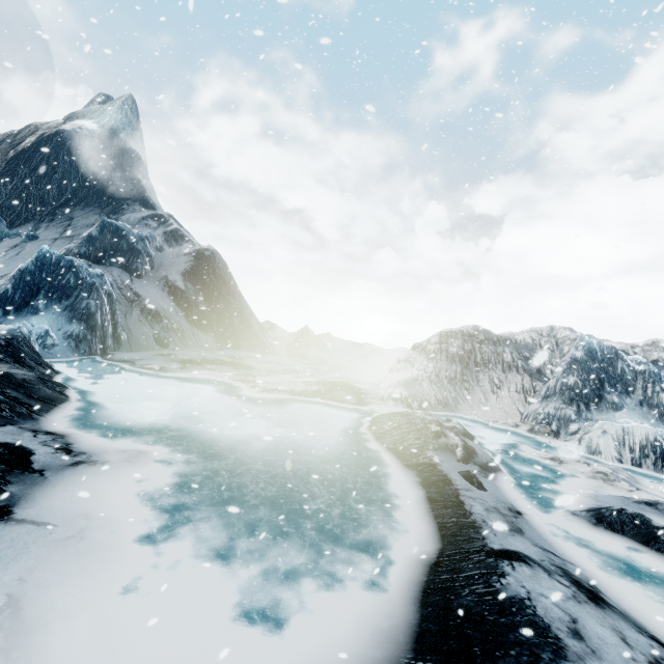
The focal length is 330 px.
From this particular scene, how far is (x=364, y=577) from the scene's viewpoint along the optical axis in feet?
15.1

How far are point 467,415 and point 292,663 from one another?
15726 millimetres

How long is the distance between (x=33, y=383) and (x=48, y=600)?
8.84 meters

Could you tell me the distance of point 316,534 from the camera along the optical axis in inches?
220

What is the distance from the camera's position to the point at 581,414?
15562mm

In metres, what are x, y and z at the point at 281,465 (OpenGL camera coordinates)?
(-1.25, -3.32, -8.27)

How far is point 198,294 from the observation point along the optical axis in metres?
31.6

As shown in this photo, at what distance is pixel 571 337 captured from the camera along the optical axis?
71.4 feet

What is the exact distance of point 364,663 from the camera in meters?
3.26

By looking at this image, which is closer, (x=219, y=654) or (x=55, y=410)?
(x=219, y=654)

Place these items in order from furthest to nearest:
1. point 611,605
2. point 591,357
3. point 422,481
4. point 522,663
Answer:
1. point 591,357
2. point 422,481
3. point 611,605
4. point 522,663

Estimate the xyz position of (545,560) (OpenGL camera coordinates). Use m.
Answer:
(3.19, -3.42, -4.96)

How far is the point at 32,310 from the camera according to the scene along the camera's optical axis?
1866cm

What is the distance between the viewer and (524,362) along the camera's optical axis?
811 inches

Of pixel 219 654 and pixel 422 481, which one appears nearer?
pixel 219 654

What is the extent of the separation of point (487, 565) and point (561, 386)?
16.3 m

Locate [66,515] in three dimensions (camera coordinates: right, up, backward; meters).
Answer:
(-3.84, -2.65, -4.80)

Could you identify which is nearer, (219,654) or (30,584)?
(219,654)

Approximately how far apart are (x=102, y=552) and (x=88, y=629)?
3.53 ft

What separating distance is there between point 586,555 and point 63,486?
9080 mm

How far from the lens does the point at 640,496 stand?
868 centimetres

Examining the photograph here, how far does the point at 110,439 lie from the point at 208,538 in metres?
4.49

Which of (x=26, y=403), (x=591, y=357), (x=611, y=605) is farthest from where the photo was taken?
(x=591, y=357)
